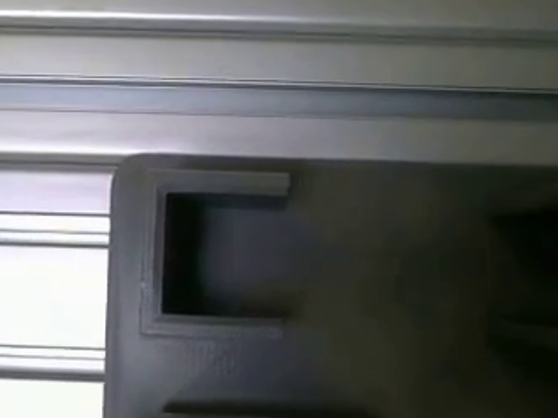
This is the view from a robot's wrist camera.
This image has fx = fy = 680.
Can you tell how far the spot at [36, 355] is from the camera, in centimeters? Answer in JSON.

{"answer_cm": 19.1}

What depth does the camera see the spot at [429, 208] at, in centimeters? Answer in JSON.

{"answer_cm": 19.6}

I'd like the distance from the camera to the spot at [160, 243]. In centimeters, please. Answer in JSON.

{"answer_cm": 15.3}

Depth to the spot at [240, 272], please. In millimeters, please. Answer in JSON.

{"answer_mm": 190}

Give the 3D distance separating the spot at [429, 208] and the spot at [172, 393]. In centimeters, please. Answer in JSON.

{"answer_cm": 9.0}

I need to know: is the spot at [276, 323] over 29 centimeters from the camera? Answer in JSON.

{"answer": false}

